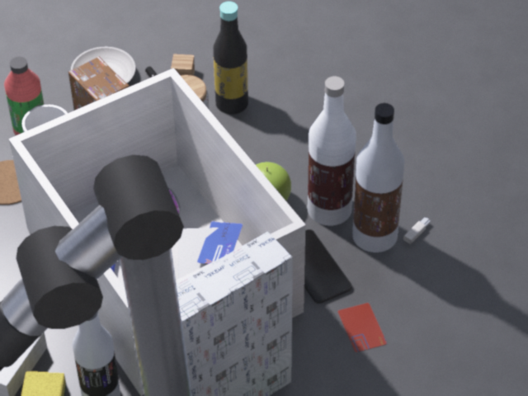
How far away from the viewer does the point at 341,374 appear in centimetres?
228.8

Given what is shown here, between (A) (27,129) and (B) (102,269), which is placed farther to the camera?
(A) (27,129)

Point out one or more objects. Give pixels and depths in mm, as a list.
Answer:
- box (239, 322): 2068 mm

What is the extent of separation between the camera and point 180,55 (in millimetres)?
2709

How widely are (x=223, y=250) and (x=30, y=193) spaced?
1.067ft

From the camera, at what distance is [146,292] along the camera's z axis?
1700 millimetres

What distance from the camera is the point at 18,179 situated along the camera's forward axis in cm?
238.7

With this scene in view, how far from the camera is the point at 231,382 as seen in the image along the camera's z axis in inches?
85.15

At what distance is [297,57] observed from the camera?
2.759 m

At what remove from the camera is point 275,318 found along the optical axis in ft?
6.968

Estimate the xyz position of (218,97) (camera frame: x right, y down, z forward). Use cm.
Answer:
(-8.3, -18.1, 264.6)

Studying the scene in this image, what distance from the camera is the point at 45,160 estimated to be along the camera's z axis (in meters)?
2.383

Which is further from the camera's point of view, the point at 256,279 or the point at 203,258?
the point at 203,258

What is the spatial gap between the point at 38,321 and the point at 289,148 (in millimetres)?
1039

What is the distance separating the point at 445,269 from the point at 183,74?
2.063 ft

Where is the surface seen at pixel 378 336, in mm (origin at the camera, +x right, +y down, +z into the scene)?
(182, 220, 2335)

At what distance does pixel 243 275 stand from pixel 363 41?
2.914 ft

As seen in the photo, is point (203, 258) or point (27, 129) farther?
point (27, 129)
